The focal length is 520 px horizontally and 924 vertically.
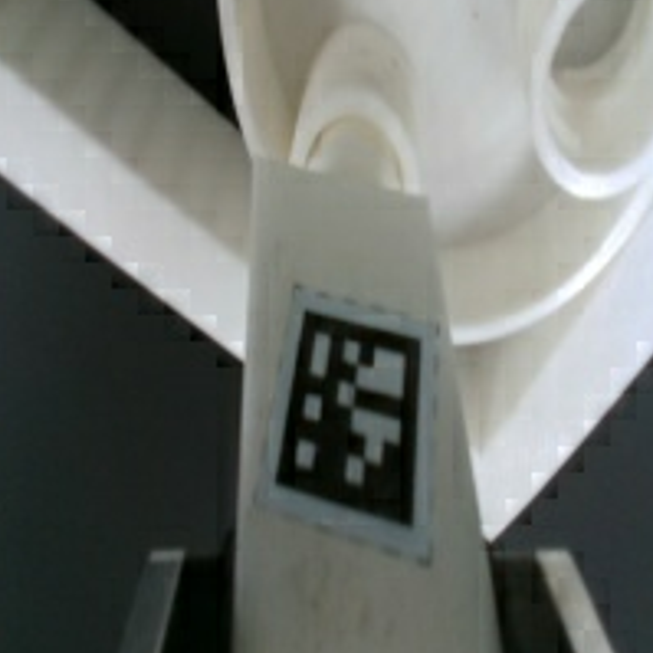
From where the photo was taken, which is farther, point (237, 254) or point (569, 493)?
point (569, 493)

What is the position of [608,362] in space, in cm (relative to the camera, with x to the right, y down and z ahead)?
(7.3, 0.5, 13.4)

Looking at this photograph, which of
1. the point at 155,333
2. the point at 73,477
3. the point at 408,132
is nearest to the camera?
the point at 408,132

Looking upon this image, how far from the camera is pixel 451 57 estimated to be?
12.9 centimetres

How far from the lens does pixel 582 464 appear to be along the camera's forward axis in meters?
0.19

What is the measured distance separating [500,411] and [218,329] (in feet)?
0.27

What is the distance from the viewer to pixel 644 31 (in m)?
0.11

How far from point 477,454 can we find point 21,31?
0.14m

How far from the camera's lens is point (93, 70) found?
0.433 ft

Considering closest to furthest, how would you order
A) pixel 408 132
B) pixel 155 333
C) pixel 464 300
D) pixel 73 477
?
1. pixel 408 132
2. pixel 464 300
3. pixel 155 333
4. pixel 73 477

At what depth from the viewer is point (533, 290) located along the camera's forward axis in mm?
132

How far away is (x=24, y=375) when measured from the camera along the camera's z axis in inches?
8.30

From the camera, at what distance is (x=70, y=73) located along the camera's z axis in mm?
128

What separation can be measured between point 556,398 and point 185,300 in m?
0.10

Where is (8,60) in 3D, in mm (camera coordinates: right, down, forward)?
(-76, -36, 123)

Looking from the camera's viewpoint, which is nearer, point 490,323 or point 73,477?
point 490,323

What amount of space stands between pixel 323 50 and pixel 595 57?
0.07 meters

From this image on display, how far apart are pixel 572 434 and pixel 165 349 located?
5.48 inches

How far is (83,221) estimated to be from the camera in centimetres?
13.7

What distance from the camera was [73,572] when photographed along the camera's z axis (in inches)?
10.46

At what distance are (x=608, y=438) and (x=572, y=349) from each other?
0.07m

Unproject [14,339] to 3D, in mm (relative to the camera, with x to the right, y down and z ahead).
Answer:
(-121, 3, 203)

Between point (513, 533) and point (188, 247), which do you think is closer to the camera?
point (188, 247)
